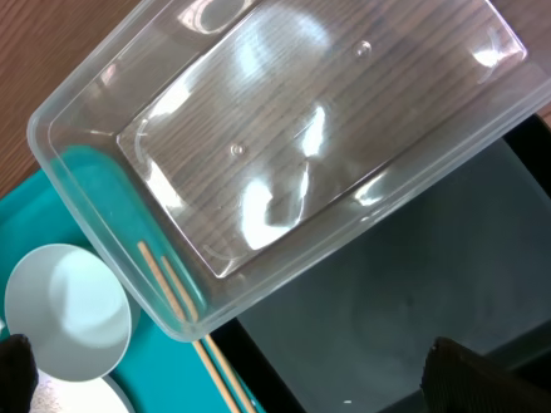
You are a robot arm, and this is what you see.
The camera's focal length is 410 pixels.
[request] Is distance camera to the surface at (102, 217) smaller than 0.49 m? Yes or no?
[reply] yes
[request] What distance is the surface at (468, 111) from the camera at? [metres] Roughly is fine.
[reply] Estimated at 0.31 m.
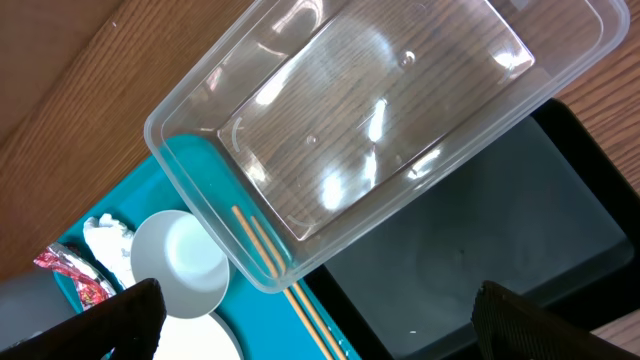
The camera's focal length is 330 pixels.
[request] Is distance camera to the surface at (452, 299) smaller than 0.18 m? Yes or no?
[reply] no
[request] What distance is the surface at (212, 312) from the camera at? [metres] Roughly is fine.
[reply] Estimated at 0.38 m.
